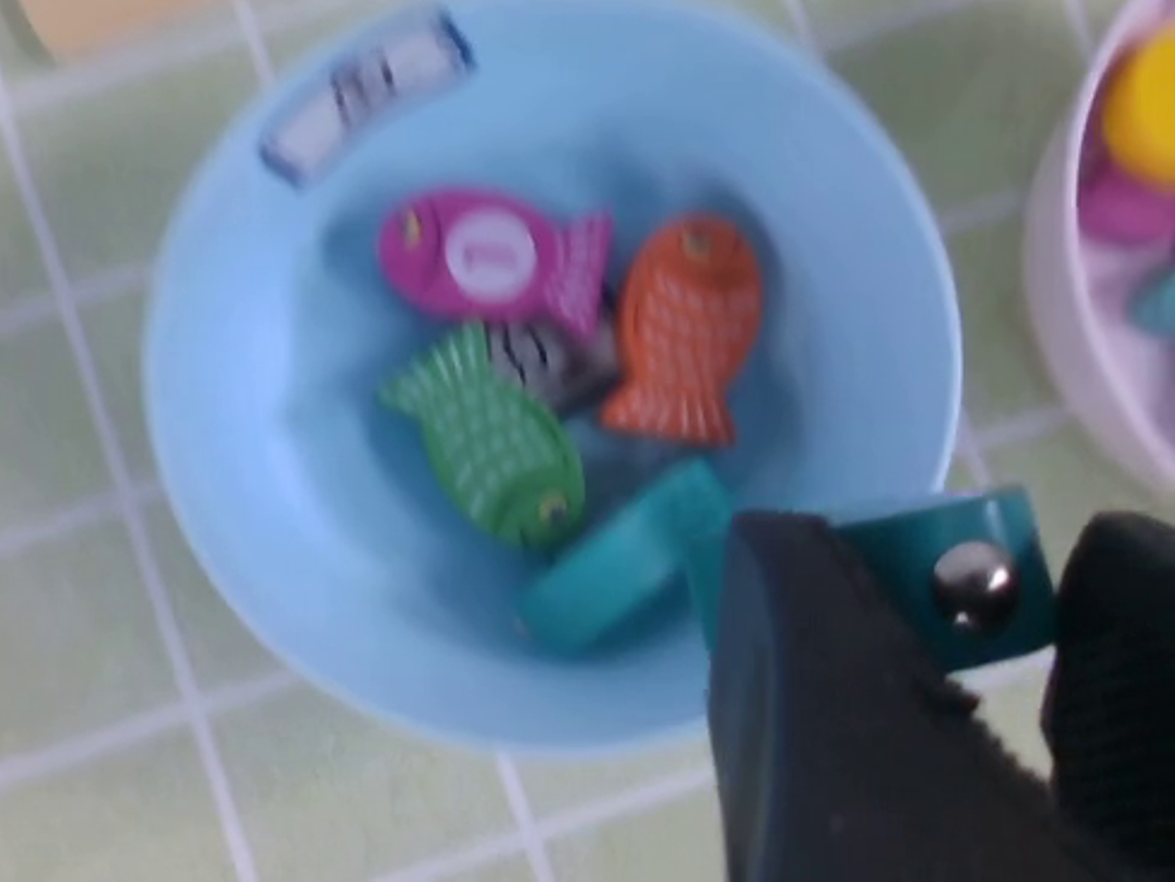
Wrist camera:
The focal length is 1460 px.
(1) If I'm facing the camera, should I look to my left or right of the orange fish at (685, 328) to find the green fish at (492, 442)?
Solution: Right.
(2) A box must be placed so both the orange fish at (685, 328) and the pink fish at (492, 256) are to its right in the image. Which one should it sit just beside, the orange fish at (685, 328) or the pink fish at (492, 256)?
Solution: The pink fish.
